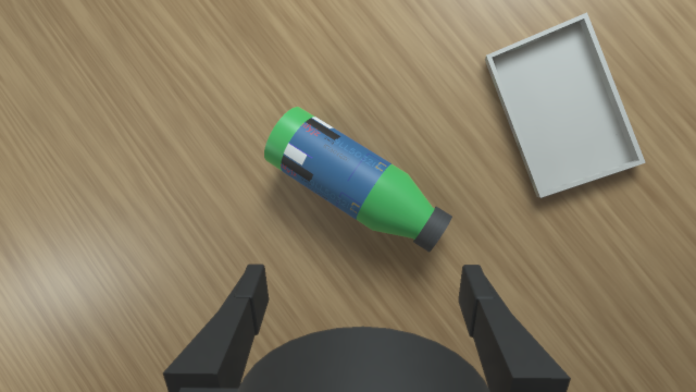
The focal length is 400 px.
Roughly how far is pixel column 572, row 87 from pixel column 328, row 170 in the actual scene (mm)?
approx. 176 mm
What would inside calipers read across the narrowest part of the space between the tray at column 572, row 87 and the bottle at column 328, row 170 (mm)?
approx. 61 mm
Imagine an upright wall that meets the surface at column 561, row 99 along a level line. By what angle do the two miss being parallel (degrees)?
approx. 90°
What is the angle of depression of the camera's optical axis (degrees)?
approx. 77°
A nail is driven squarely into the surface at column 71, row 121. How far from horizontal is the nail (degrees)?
approx. 90°
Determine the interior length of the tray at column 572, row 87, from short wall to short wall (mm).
approx. 100 mm
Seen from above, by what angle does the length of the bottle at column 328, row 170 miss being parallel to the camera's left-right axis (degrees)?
approx. 32°
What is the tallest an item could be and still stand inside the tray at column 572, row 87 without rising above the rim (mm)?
approx. 8 mm
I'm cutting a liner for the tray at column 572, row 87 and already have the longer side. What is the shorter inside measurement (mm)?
approx. 61 mm
